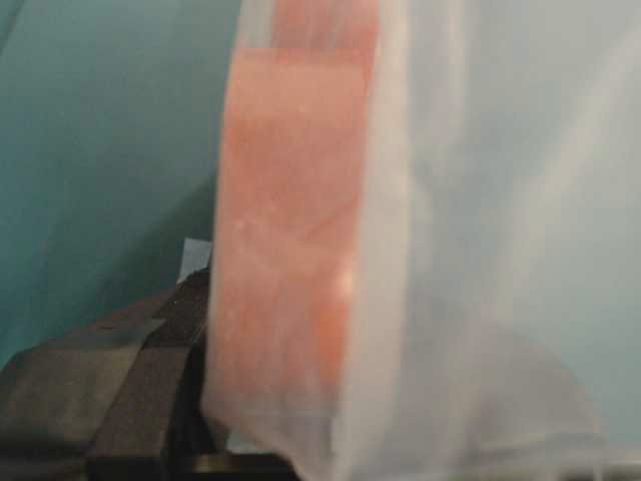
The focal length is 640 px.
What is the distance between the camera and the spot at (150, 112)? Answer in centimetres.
21.1 centimetres

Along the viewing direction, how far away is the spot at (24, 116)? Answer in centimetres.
20.7 centimetres

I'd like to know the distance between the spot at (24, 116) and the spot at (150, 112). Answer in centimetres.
4.0 centimetres

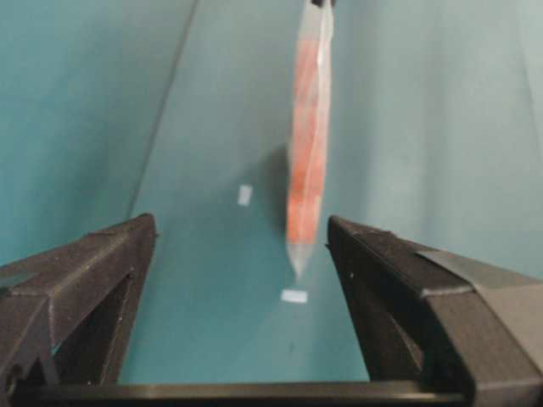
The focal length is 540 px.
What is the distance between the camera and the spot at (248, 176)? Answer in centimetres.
44.0 centimetres

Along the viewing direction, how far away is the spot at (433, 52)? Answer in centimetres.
53.6 centimetres

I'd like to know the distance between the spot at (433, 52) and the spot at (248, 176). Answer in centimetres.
24.3 centimetres

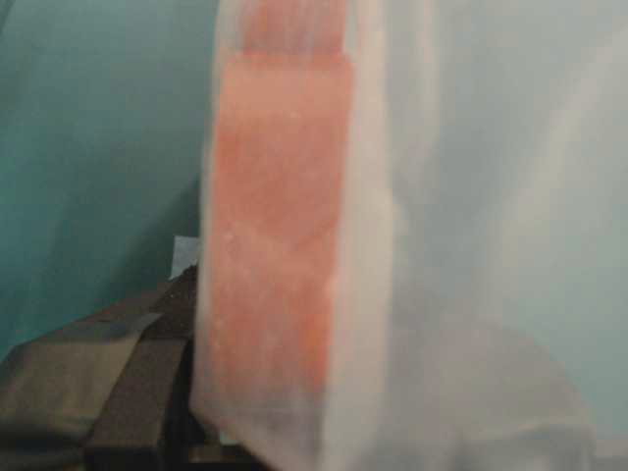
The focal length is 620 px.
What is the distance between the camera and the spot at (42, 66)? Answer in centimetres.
23.1 centimetres

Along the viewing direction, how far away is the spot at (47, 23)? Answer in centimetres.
24.2 centimetres

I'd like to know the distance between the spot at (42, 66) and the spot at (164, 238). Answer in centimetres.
8.6 centimetres

